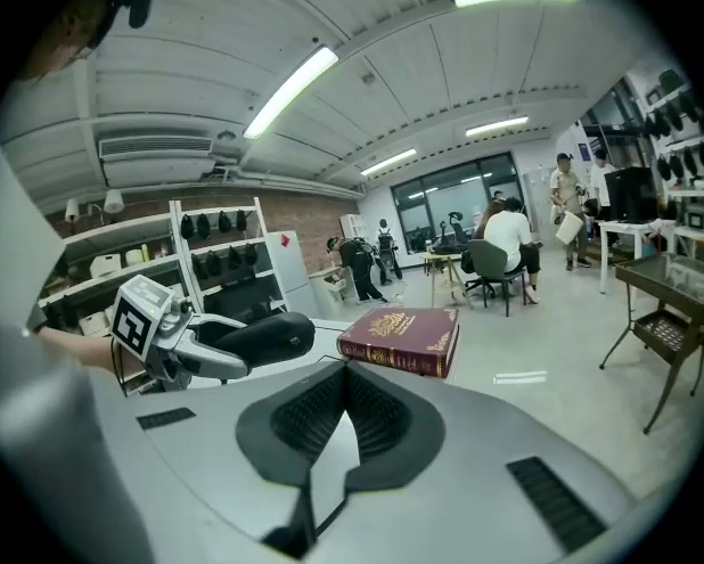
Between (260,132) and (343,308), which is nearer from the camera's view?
(260,132)

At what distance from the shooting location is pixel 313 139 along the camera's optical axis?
2.093 meters

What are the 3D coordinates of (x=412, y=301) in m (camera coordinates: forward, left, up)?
(2.312, -0.855, -0.274)

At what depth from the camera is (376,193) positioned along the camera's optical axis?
406.0 centimetres

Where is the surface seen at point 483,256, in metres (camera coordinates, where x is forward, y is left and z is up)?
(1.296, -1.175, 0.218)

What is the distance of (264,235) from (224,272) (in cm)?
65.7

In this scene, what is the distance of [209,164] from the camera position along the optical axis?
145.2 centimetres

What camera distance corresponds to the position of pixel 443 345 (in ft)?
0.725

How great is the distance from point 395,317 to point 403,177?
4365 mm

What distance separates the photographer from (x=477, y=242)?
1.281 metres

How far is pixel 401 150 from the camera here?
9.204ft

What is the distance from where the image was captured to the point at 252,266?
167.8cm

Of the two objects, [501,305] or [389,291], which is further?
[389,291]

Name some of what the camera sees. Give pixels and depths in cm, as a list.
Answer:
- case (253, 340): 17.3 cm

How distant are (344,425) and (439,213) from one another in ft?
13.895

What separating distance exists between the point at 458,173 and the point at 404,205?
145.0 centimetres

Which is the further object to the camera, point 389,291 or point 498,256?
point 389,291

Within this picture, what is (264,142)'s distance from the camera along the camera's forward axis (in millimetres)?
1824
